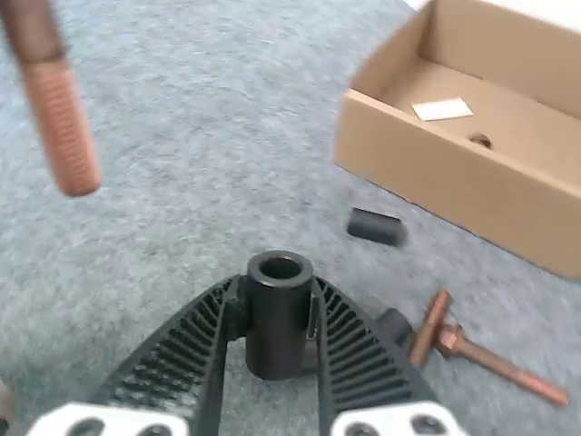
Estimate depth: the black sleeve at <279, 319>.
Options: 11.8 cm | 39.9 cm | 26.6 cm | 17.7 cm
11.8 cm

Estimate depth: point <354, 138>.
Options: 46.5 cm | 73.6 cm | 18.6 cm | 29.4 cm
29.4 cm

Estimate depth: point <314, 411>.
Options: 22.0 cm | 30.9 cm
22.0 cm

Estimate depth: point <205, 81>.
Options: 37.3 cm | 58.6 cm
37.3 cm

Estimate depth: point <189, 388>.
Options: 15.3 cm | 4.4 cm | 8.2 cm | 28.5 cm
8.2 cm

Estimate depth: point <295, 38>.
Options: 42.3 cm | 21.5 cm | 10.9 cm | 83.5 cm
42.3 cm

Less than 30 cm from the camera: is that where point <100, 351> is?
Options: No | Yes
Yes

